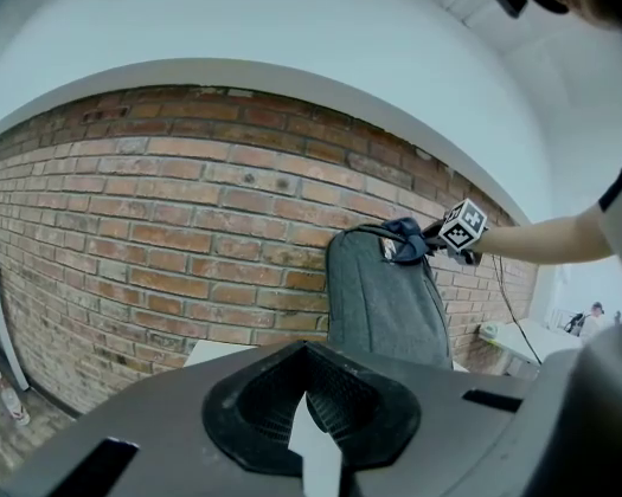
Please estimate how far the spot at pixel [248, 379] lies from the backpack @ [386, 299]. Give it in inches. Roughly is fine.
approximately 12 inches
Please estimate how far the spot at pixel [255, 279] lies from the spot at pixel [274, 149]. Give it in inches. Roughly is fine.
approximately 13 inches
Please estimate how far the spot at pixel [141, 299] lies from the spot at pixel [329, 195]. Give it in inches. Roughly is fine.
approximately 23 inches
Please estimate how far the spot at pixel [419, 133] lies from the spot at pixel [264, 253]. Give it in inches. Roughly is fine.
approximately 21 inches
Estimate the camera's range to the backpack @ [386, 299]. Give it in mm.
approximately 310 millimetres
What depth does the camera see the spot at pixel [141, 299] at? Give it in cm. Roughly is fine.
approximately 35 centimetres
